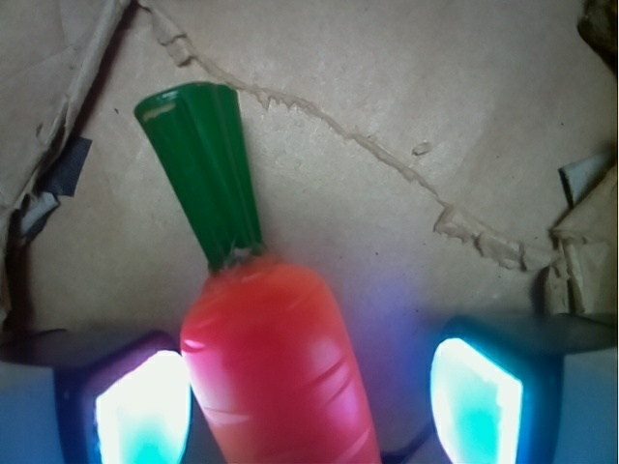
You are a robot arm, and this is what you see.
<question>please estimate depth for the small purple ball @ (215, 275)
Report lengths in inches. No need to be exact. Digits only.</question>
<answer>small purple ball not found</answer>
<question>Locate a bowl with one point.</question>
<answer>no bowl in view</answer>
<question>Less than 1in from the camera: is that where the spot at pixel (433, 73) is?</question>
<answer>no</answer>
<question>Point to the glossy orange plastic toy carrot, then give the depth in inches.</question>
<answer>(276, 362), 2in</answer>
